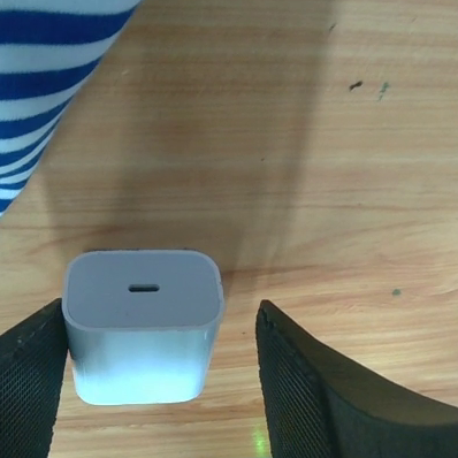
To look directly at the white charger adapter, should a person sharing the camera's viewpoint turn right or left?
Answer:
Left.
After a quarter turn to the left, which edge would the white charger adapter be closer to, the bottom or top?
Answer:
Bottom.
